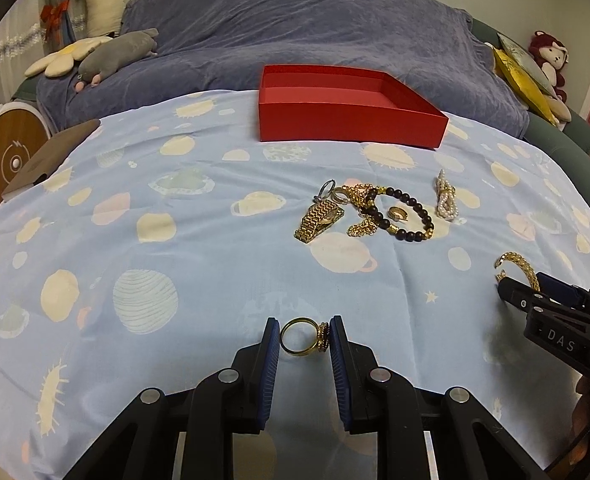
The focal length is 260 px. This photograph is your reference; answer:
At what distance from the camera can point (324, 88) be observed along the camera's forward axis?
0.444 metres

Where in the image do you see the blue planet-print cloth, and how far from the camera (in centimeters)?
[136,240], 18.5 centimeters

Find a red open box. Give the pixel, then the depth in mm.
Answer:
(347, 105), 265 mm

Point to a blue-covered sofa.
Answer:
(305,28)

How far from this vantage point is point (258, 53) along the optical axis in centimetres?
75.4

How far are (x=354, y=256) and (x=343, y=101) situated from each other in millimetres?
338

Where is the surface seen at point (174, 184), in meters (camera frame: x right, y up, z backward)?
(-0.118, 0.056, -0.233)

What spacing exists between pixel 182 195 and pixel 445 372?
0.813ft

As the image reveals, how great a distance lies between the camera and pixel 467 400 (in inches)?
2.11

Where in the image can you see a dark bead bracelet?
(402, 216)

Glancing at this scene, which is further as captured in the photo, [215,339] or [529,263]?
[529,263]

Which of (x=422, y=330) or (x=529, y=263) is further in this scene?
(x=529, y=263)

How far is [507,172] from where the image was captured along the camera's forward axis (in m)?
0.283

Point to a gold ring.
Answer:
[303,337]

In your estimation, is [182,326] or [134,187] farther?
[134,187]

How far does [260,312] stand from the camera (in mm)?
151

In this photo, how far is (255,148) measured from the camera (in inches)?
10.93

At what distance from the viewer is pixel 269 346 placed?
0.308 ft

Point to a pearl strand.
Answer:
[447, 195]

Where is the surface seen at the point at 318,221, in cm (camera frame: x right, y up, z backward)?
(1.8, 1.4, -19.8)

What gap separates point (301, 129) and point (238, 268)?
0.192 metres

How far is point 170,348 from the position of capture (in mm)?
132

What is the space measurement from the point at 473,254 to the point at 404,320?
0.341 ft
